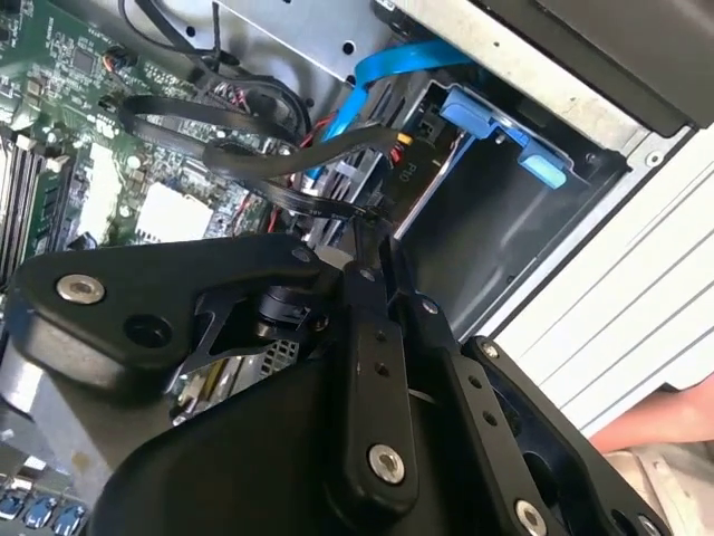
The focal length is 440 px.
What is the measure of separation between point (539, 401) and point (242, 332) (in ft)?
0.24

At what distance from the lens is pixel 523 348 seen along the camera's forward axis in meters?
0.39

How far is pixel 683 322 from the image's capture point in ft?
1.19

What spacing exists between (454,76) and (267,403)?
11.7 centimetres

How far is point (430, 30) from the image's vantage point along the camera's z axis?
132mm

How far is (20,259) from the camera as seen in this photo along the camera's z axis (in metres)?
0.32

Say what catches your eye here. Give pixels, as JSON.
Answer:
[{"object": "blue latch", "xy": [497, 125]}, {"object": "light blue flat cable", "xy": [385, 70]}, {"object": "black cable", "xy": [281, 165]}]

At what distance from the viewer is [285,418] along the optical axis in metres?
0.07

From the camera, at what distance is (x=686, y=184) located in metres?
0.30

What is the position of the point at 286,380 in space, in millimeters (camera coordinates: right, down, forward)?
(-13, 21, 82)

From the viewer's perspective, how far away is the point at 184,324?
7.5 cm

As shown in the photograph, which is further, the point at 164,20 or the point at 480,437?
the point at 164,20

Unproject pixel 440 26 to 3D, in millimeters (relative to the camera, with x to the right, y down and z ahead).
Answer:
(23, -65, 119)

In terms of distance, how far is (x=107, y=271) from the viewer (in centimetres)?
7.7

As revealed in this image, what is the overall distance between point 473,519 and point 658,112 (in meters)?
0.12

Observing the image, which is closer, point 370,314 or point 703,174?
point 370,314

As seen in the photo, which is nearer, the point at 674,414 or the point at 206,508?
the point at 206,508

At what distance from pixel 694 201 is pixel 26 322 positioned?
380mm
